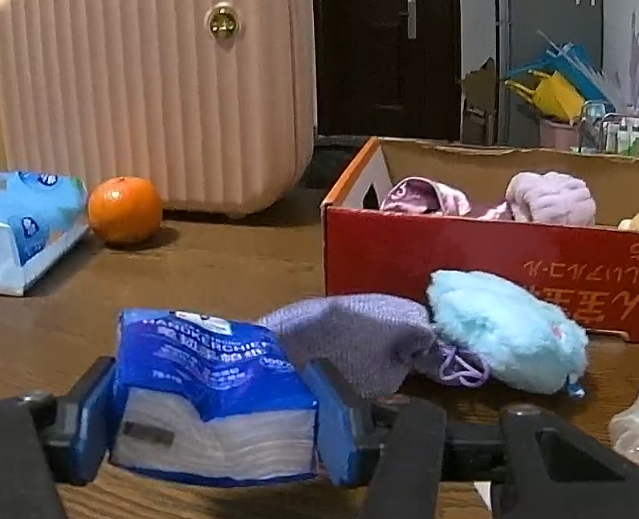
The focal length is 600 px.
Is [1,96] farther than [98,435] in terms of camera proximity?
Yes

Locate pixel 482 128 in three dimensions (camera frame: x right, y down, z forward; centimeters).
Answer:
(118.4, -90.8, 411.1)

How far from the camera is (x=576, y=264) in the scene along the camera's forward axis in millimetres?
322

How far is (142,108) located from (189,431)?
1.455 feet

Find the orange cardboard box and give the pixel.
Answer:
(534,285)

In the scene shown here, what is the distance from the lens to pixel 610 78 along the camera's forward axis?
2509 mm

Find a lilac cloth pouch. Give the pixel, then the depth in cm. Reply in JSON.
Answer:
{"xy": [349, 341], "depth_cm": 23.7}

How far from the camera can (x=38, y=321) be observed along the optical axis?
14.05 inches

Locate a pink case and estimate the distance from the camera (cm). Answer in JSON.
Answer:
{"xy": [156, 84], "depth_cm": 50.0}

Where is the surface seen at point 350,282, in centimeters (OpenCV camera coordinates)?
(1.9, 1.4, 35.9)

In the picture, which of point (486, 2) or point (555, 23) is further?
point (486, 2)

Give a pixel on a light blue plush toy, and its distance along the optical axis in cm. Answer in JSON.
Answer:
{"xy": [502, 341], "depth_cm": 26.0}

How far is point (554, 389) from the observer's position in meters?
0.27

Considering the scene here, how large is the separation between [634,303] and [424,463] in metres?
0.30

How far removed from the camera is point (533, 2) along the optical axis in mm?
2673

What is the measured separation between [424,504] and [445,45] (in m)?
4.86

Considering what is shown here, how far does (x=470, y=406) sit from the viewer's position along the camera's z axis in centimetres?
27.7

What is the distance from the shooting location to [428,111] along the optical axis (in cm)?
474.3

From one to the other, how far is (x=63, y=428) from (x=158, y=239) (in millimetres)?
424

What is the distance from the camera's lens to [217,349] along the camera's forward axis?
0.14 metres

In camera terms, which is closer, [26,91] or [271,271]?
[271,271]
